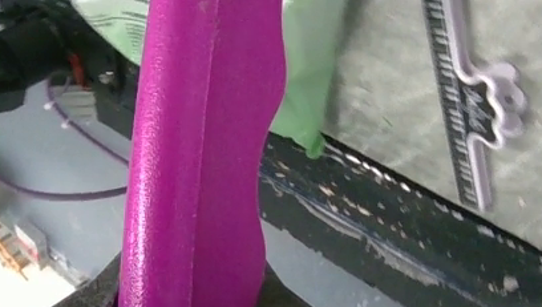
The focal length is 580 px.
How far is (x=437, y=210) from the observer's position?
41.1 cm

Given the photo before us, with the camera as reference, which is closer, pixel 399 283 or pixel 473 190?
pixel 473 190

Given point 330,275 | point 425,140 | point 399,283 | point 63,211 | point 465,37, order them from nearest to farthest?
1. point 465,37
2. point 425,140
3. point 399,283
4. point 330,275
5. point 63,211

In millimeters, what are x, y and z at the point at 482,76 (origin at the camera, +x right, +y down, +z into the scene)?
(115, -42, 328)

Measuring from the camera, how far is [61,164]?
75.3cm

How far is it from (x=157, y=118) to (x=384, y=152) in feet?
1.105

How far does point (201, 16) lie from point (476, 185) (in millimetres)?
310

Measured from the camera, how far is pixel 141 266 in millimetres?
88

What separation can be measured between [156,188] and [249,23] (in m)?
0.032

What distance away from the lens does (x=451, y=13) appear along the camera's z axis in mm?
328

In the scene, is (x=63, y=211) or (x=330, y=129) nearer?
(x=330, y=129)

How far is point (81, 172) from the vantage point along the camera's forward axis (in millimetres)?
725

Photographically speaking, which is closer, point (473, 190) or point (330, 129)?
point (473, 190)

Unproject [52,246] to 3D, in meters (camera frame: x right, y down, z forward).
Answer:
(-0.373, 0.158, 0.945)

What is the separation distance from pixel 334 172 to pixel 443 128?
0.103 metres

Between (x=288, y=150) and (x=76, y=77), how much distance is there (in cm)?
25.5

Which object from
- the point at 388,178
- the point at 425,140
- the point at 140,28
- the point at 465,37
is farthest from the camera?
the point at 388,178

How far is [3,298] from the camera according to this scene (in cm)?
290.4

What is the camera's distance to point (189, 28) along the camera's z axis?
94mm

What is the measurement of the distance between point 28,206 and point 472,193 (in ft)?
2.506

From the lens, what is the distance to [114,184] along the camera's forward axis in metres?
0.684

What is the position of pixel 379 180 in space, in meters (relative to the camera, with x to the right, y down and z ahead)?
(0.078, 0.020, 0.430)

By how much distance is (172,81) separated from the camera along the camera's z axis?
9.2 centimetres
